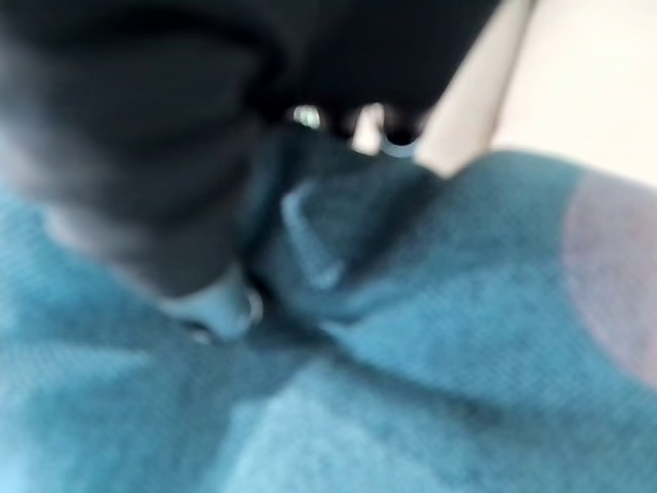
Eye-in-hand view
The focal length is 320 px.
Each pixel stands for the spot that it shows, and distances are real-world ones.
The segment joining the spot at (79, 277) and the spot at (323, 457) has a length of 7.5 cm.
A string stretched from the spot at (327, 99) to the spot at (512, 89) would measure 56.2 cm.
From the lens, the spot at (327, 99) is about 7.4 cm away.
